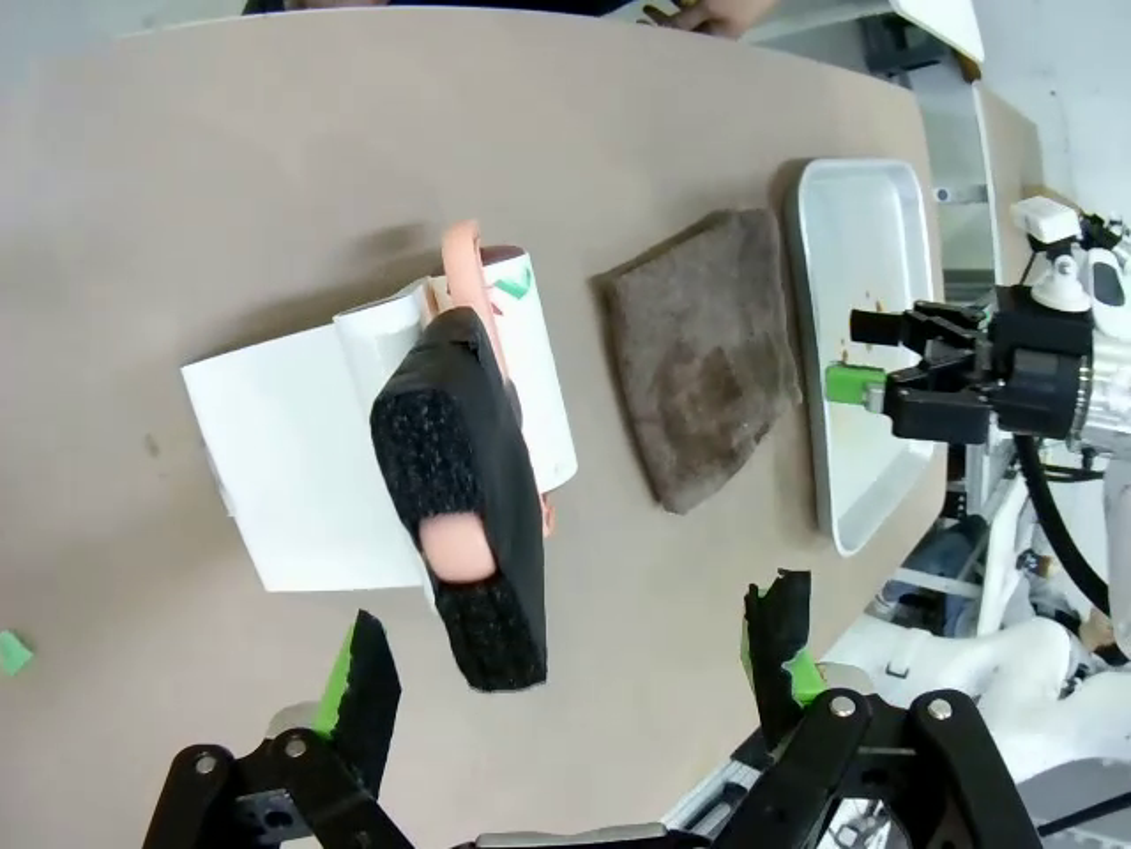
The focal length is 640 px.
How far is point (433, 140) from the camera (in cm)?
27.6
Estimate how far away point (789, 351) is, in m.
0.468
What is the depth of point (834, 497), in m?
0.539
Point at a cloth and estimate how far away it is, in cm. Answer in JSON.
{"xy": [697, 308], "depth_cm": 39.0}
